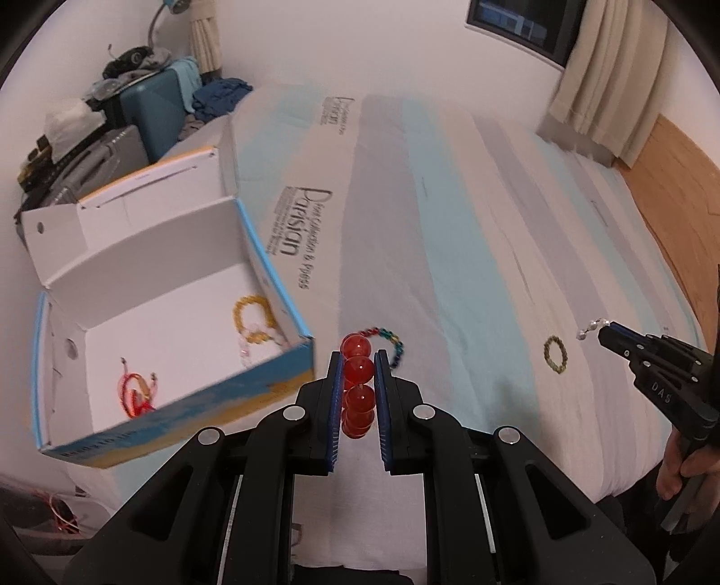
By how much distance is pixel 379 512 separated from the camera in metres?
0.240

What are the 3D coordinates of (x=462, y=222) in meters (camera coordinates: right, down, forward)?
(0.223, -0.154, 0.541)

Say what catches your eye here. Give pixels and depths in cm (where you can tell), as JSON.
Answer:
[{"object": "teal suitcase", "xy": [152, 107]}, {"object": "wooden floor", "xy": [675, 193]}, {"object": "red bead bracelet", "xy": [357, 392]}, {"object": "open white box", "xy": [176, 319], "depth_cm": 33.6}, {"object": "pearl earring", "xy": [591, 327]}, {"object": "yellow bead bracelet", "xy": [254, 320]}]

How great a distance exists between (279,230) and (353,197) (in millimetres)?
176

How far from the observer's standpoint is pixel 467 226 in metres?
0.534

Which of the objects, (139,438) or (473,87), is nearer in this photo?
(139,438)

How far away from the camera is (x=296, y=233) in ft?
1.521

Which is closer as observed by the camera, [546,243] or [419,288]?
[419,288]

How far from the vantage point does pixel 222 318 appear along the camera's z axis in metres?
0.349

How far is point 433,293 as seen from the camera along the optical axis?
41.8 centimetres

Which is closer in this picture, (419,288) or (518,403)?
(518,403)

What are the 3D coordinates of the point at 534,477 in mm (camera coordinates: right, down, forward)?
(44, 45, 47)

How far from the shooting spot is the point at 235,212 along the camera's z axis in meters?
0.340

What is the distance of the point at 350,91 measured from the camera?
87.8cm

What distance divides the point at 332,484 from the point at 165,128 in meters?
1.057

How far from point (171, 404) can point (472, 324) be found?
38.9 cm

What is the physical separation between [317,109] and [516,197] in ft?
2.298

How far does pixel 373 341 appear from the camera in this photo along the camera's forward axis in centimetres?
35.7
